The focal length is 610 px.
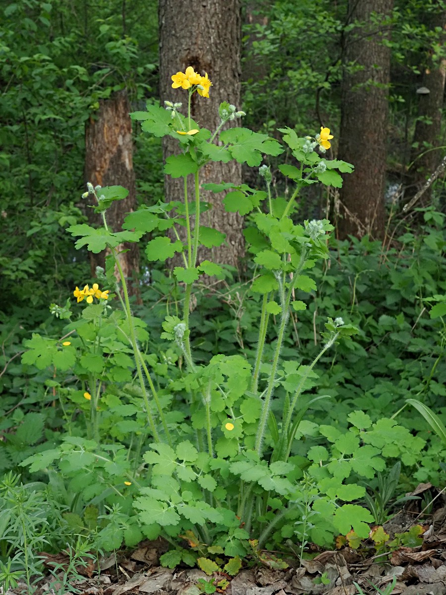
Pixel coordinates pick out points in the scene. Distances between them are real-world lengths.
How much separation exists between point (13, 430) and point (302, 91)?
223 inches

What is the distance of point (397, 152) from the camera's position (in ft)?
39.1

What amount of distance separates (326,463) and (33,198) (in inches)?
209

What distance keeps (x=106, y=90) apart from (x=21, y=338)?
250cm

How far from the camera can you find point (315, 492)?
2.16 m

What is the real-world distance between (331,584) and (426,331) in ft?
7.56

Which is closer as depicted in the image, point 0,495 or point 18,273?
point 0,495

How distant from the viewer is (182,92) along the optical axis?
5.15m

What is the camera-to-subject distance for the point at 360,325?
14.3 feet

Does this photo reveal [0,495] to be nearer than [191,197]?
Yes

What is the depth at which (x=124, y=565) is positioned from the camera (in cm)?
233

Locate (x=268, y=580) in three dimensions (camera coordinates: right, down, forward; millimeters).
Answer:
(164, 1012, 2178)

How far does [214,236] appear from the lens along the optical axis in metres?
2.35

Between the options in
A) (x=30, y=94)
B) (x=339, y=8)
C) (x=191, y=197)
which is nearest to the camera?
(x=191, y=197)

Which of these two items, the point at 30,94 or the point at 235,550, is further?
the point at 30,94

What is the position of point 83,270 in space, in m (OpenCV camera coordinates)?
(-1.64, -0.32, 7.13)

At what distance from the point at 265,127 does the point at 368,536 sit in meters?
5.52

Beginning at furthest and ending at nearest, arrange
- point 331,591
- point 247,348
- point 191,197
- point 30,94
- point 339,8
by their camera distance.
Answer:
1. point 339,8
2. point 30,94
3. point 191,197
4. point 247,348
5. point 331,591

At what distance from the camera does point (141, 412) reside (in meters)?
2.53

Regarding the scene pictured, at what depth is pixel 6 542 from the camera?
239 centimetres

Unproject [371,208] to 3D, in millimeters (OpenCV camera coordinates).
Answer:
(1830, -1093, 7477)

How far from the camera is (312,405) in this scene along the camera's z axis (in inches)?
124

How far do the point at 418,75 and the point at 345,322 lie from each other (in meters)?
8.83
